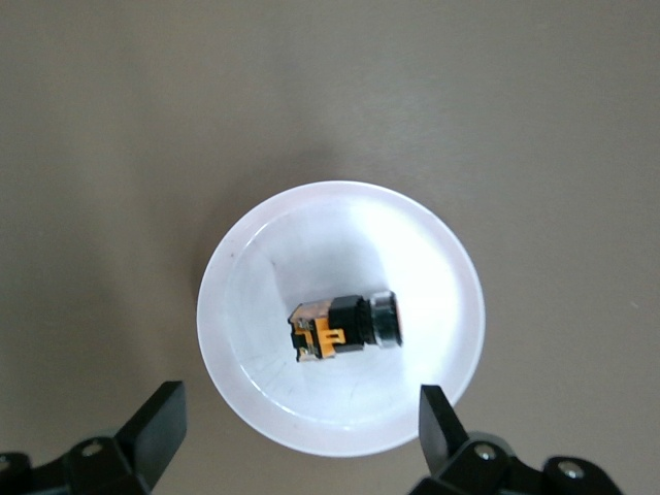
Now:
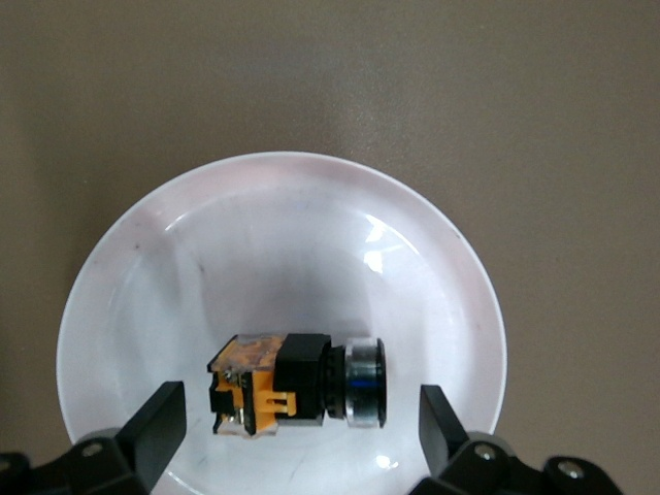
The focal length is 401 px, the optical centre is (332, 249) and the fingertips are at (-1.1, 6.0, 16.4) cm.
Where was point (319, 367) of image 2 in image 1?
[355, 312]
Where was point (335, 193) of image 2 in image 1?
[351, 202]
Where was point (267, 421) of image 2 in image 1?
[328, 349]
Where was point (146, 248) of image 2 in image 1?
[238, 255]
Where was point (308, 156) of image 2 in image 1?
[330, 182]
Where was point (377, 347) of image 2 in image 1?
[391, 296]
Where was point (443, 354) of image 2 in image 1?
[439, 296]
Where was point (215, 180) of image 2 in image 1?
[274, 207]
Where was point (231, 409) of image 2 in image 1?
[305, 345]
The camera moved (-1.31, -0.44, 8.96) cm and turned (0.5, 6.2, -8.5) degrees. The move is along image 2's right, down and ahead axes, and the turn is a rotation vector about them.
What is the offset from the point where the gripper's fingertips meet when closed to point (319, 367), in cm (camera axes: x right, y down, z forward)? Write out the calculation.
In image 1: (355, 312)
Lens distortion: small
With the camera's turn undone = (355, 312) rotated by (-0.5, -6.2, 8.5) degrees = (302, 315)
Disparity in y = 315 - 367 = -52 px
Pixels from centre = 315 - 249 = 66 px
Depth = (focal length * move down - pixels from centre * move ahead) / disparity = (401 * (-0.44) - 66 * 8.96) / (-52) = (-176.44 - 591.36) / (-52) = -767.8 / (-52) = 14.8 cm
Right of the camera = (x - centre x) * depth / focal length = (319 - 332) * 14.8 / 401 = -0.5 cm
Down from the camera = (y - centre y) * depth / focal length = (367 - 249) * 14.8 / 401 = 4.4 cm
Offset = (right, down, depth) - fingertips = (-0.5, 4.4, 14.8) - (-1.1, 6.0, 16.4) = (0.6, -1.6, -1.6) cm
Between the fingers? maybe
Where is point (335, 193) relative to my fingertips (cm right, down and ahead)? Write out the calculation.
In image 1: (351, 202)
Lens distortion: small
With the camera's turn undone = (351, 202) rotated by (-0.5, -6.2, 8.5) degrees = (314, 206)
Disparity in x = 314 - 335 = -21 px
Pixels from centre = 314 - 332 = -18 px
Depth = (focal length * move right - pixels from centre * move ahead) / disparity = (401 * (-1.31) - (-18) * 8.96) / (-21) = (-525.31 - (-161.28)) / (-21) = -364.03 / (-21) = 17.3 cm
Right of the camera = (x - centre x) * depth / focal length = (335 - 332) * 17.3 / 401 = 0.1 cm
Down from the camera = (y - centre y) * depth / focal length = (193 - 249) * 17.3 / 401 = -2.4 cm
Offset = (right, down, depth) - fingertips = (0.1, -2.4, 17.3) - (-1.1, 6.0, 16.4) = (1.2, -8.4, 0.9) cm
Between the fingers? no
